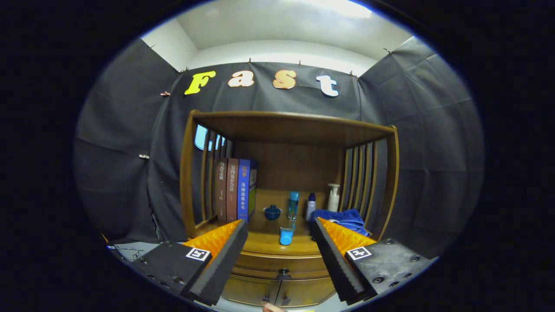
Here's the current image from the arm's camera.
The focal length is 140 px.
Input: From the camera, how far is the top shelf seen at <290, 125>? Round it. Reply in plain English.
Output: Roughly 37cm from the viewpoint.
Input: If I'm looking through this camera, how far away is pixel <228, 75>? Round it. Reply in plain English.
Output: Roughly 110cm.
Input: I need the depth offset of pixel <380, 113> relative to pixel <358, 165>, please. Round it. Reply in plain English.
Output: Close to 46cm.
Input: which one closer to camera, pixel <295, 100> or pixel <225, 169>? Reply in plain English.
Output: The closer one is pixel <225, 169>.
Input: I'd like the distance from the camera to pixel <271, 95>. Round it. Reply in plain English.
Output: Its depth is about 112cm.
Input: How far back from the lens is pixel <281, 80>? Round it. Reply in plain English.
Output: Depth: 116cm.
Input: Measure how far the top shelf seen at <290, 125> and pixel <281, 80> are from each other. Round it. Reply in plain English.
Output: Looks like 111cm.
